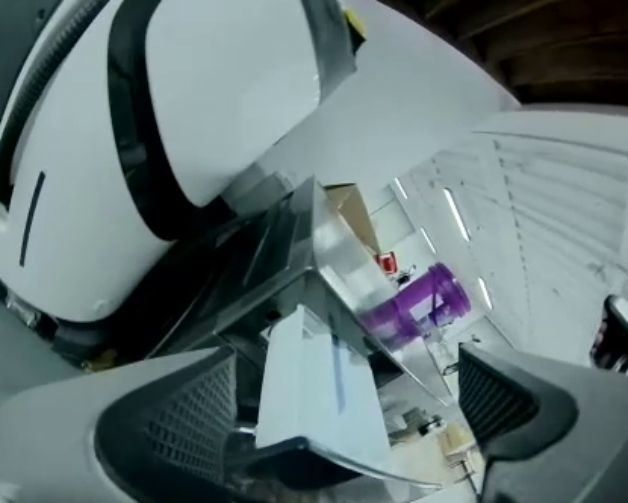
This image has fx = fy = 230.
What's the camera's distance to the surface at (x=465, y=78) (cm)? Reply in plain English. 115.1 cm, roughly.
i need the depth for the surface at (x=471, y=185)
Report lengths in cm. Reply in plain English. Approximately 296.2 cm.
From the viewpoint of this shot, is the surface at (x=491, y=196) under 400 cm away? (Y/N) Y.
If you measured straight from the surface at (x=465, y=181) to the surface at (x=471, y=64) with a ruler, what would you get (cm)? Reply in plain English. I get 238.5 cm.
